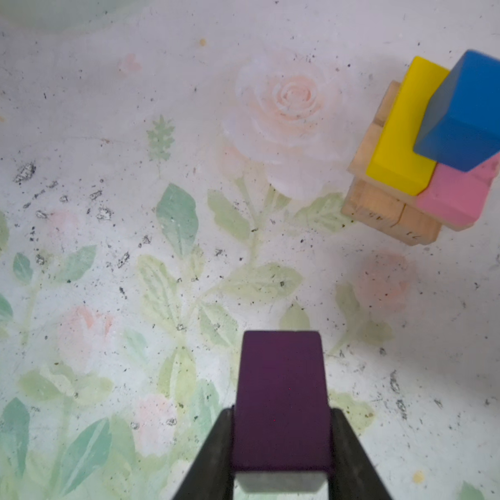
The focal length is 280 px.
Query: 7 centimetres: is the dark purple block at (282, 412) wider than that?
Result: no
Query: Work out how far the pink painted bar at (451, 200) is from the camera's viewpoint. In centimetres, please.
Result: 13.9
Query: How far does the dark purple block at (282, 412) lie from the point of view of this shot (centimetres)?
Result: 8.7
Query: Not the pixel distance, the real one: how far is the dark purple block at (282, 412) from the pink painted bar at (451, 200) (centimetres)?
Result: 12.3
